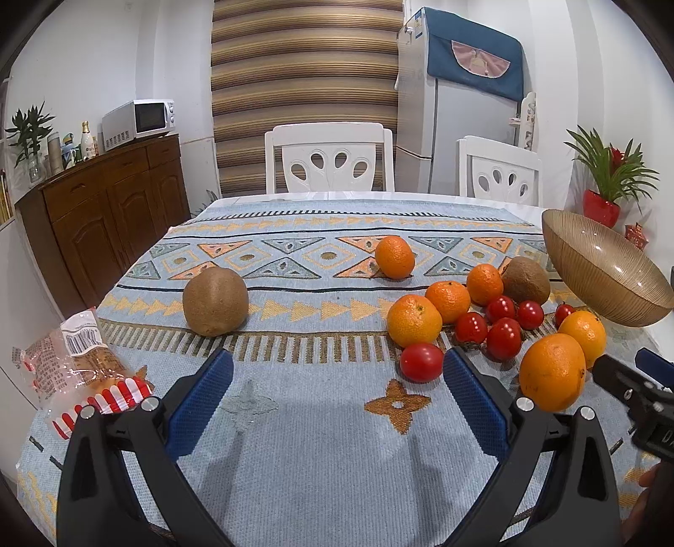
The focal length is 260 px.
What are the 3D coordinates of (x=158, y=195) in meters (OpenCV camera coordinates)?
(-1.066, -0.490, 1.226)

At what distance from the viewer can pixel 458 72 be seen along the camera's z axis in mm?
799

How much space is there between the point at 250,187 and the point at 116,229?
1.04 meters

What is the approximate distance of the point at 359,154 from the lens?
2.249 feet

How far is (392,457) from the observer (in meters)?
0.12

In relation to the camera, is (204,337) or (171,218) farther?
(171,218)

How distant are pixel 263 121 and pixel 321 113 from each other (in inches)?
15.69

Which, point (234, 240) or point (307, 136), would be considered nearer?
point (234, 240)

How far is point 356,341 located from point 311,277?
0.10 meters

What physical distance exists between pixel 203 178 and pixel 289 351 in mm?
1936

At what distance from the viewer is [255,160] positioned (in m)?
1.64

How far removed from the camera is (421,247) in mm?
326

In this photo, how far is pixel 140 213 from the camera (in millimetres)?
1077

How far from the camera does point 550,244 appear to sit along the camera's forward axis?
0.24 m

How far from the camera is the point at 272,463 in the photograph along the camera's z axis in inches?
4.64

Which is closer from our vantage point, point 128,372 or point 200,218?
point 128,372

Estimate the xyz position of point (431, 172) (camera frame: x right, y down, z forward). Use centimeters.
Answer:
(44.7, -49.9, 111.1)

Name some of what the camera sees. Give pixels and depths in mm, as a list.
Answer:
- bench (316,442): 132 mm
